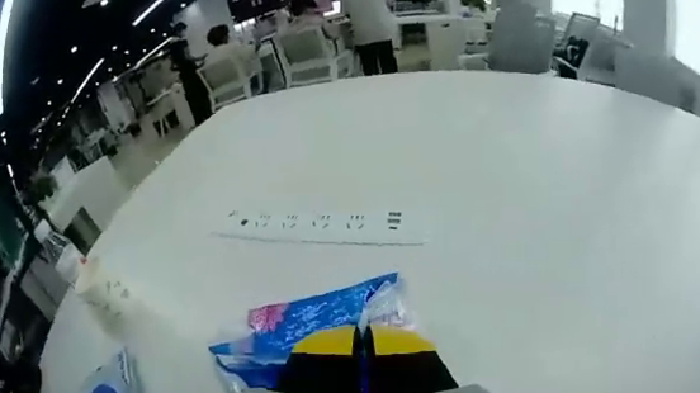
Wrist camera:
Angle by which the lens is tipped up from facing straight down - 51°
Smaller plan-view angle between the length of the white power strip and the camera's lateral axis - 14°
